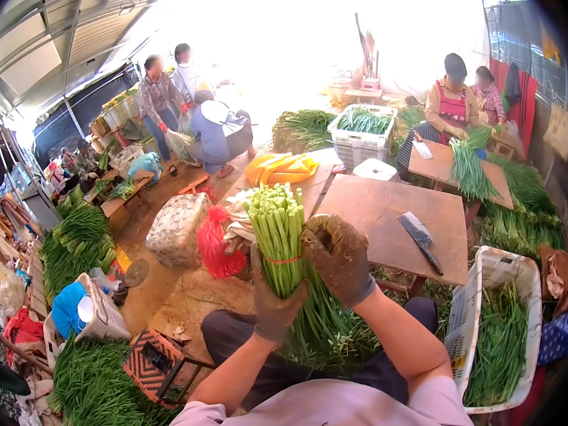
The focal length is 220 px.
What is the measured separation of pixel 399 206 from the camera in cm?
78.3

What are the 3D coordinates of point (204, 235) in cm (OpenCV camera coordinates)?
(-33.9, 9.9, 88.8)

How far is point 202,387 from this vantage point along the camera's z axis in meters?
0.30

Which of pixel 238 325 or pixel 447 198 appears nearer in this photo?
pixel 238 325

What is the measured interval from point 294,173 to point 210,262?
0.56 m

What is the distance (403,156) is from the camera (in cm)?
137.0

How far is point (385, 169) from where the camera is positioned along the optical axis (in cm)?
121.1

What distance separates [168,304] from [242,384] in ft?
3.33

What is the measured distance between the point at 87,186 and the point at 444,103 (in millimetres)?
4109

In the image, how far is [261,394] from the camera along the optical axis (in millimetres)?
699

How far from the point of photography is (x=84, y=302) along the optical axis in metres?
0.72

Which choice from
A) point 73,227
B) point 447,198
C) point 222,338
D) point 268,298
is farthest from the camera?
point 73,227

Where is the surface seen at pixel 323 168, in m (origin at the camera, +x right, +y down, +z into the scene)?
(0.206, -0.228, 1.102)

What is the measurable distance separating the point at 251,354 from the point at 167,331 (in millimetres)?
977

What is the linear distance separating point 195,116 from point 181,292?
1.47m

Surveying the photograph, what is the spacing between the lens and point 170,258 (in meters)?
1.20

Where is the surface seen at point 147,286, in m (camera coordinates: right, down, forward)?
(-0.934, 0.514, 1.237)

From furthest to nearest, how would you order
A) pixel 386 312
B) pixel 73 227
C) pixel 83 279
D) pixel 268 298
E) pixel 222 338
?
pixel 73 227, pixel 83 279, pixel 222 338, pixel 268 298, pixel 386 312

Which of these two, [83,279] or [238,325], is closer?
[238,325]

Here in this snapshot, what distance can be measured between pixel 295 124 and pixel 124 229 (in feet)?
6.13

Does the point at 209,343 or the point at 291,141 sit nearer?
the point at 209,343

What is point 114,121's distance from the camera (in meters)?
2.22

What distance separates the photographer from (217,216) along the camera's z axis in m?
0.90
